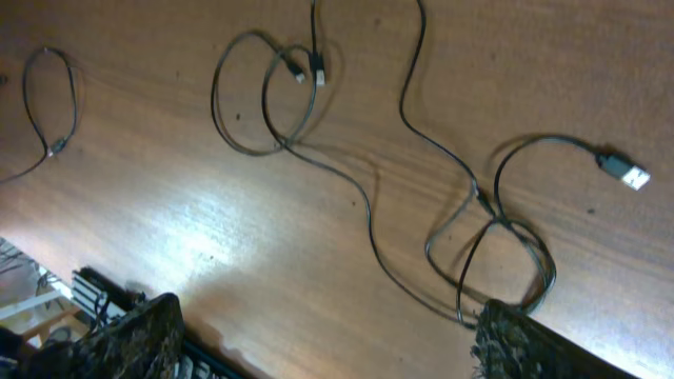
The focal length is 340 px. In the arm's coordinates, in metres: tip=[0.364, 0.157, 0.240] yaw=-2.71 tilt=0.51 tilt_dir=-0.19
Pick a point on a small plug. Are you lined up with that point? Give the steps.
Small plug: pixel (614, 163)
Going straight down, the gripper lands at: (446, 193)
Offset right in the picture: about 0.122 m
Offset up in the picture: about 0.033 m
Picture right, in the arm's axes = (cos(yaw), sin(yaw)) = (cos(-2.71), sin(-2.71)) = (-0.908, -0.418)
Picture up, in the arm's axes = (-sin(yaw), cos(yaw)) = (0.418, -0.908)
Move = offset right * picture right + offset up * picture up = 0.122 * (-0.908, -0.418) + 0.033 * (0.418, -0.908) = (-0.097, -0.081) m
New position = tip + move = (0.364, 0.157) + (-0.097, -0.081) = (0.267, 0.076) m
Length of the move = sqrt((-0.097)^2 + (-0.081)^2) = 0.126 m
Lined up (within 0.02 m)? 0.126 >= 0.02, so no
